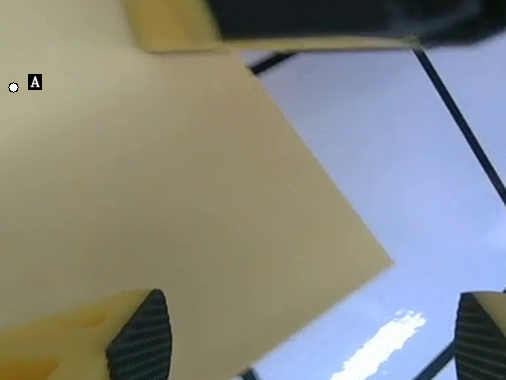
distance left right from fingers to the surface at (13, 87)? 73 millimeters left
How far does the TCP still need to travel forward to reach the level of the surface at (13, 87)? 59 millimeters
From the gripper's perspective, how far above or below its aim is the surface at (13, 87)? 13 millimeters up
